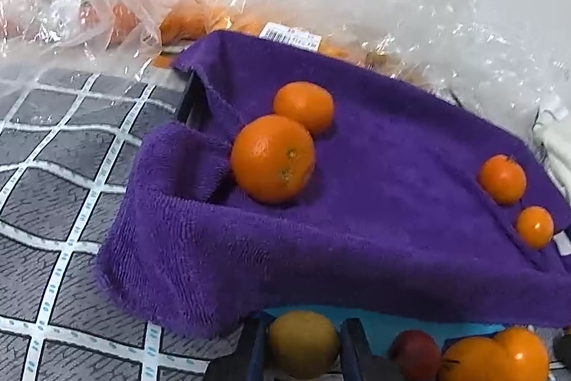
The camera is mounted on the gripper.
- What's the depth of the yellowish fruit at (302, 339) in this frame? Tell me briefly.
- That's 11.4 cm.
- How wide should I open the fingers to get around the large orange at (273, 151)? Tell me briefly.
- 3.9 cm
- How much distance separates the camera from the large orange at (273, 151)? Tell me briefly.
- About 15.2 cm from the camera.
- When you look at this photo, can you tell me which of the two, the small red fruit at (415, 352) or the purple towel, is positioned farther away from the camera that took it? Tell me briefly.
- Probably the purple towel.
